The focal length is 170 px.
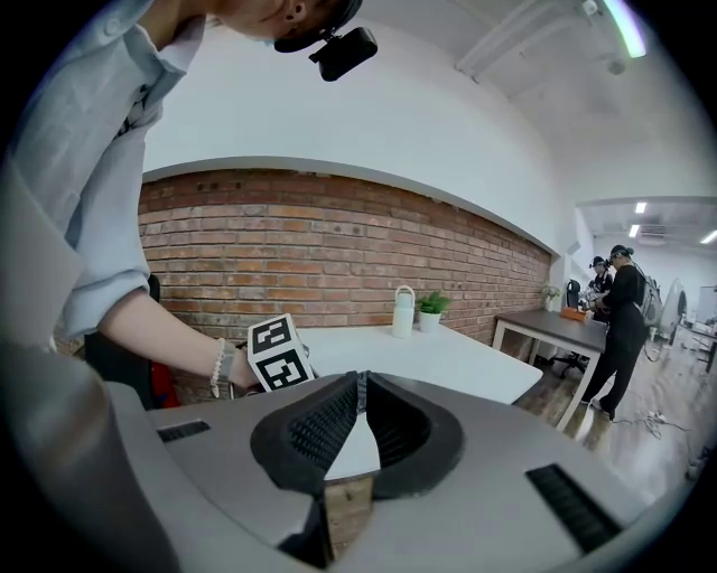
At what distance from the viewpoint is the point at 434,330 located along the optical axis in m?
0.767

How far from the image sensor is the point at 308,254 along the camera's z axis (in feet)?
2.371

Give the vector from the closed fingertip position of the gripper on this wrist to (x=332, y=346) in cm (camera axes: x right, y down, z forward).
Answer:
(-9.9, 17.4, 49.8)

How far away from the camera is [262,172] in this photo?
2.031 feet

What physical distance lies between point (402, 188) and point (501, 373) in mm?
872

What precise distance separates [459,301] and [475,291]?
0.537ft

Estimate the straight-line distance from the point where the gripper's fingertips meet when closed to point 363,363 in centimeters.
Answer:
44.2

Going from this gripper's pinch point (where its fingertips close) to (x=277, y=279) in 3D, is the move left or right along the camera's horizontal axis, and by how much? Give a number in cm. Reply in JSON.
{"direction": "left", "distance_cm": 35.9}

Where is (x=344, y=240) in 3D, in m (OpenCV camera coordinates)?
(-0.074, -0.209, 0.756)

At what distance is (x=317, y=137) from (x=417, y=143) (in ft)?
1.551

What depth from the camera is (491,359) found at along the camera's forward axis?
496mm

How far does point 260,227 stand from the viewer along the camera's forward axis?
65.3cm

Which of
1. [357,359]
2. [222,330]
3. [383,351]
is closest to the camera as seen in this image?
[357,359]

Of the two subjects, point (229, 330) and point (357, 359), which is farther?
point (229, 330)

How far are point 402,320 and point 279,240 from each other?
2.079ft

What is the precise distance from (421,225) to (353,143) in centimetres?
52.5

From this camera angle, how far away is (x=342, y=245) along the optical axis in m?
0.757

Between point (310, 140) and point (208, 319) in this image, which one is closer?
point (310, 140)

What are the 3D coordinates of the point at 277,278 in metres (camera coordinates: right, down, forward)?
(-0.366, -0.033, 0.698)

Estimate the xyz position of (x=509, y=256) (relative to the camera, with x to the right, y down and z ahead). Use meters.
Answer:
(1.212, -0.236, 1.110)

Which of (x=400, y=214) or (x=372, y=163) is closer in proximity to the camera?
(x=372, y=163)

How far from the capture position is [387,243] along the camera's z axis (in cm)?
81.3

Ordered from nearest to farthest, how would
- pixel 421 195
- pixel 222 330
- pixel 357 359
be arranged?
pixel 357 359, pixel 222 330, pixel 421 195

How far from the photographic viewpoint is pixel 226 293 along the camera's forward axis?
0.643 meters

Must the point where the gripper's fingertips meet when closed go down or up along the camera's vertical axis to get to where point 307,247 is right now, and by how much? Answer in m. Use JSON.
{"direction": "up", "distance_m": 0.220}

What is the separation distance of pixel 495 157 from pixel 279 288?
1.594 meters

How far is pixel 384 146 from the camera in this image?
2.031 ft
